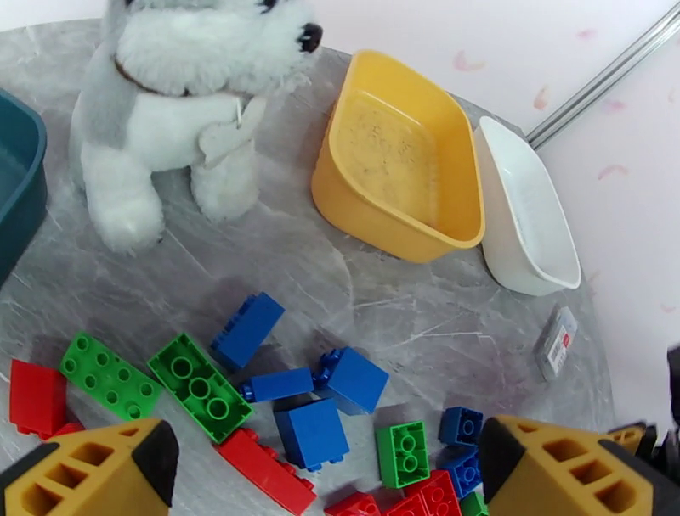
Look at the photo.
**Question:** Which side of the image should the grey-and-white plush dog move toward to become horizontally centred?
**Answer:** Right.

**Question:** Along the camera's depth axis, is the blue brick @ (348,378) farther or closer than the grey-and-white plush dog?
**Answer:** Farther.

**Question:** The blue brick @ (348,378) stays put; if you carried the grey-and-white plush dog there, would you move it right or left across the image?
**Answer:** Right.

**Question:** Is the gripper to the left or right of the green brick @ (116,384) in the image?
**Answer:** Right.

